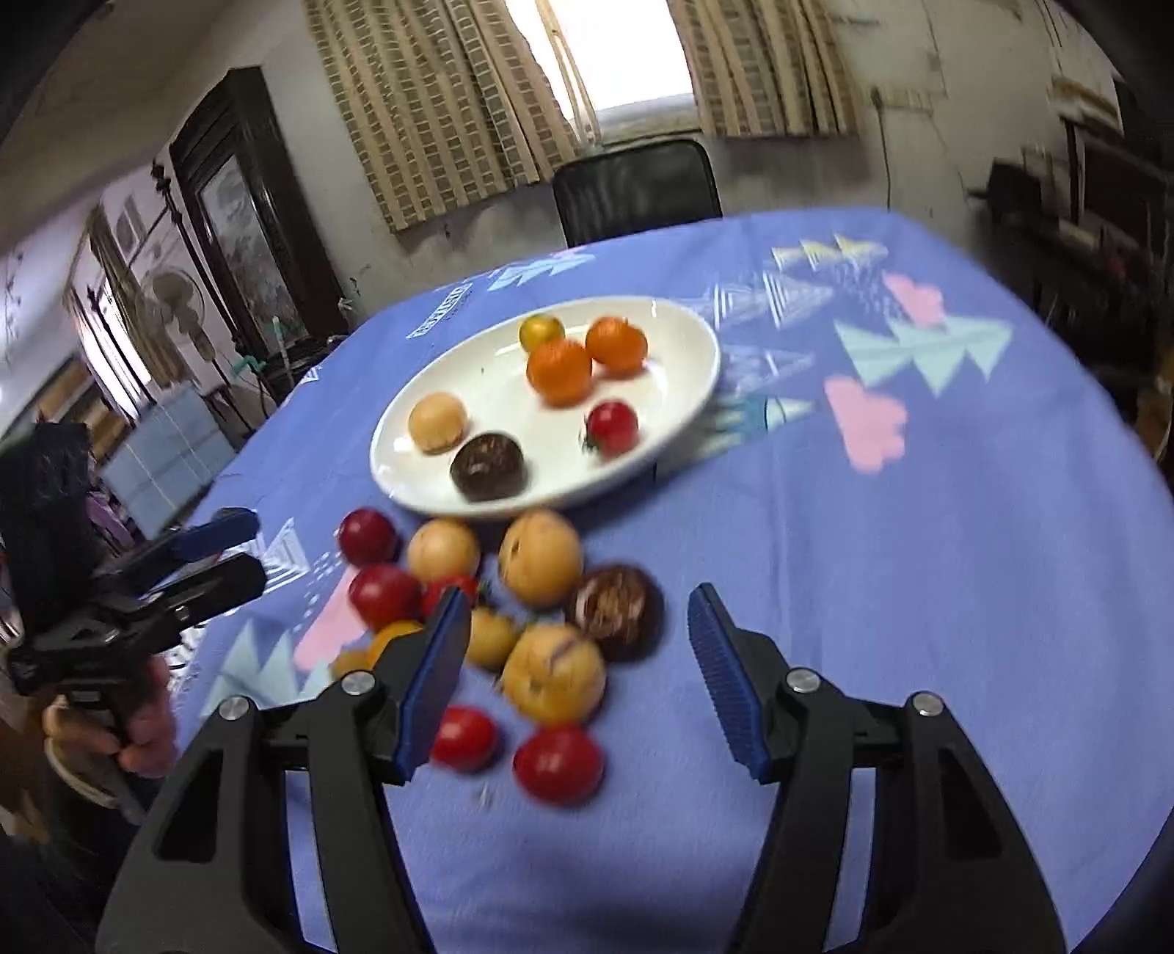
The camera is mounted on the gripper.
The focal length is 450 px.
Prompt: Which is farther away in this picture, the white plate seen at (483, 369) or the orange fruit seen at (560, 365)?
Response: The white plate.

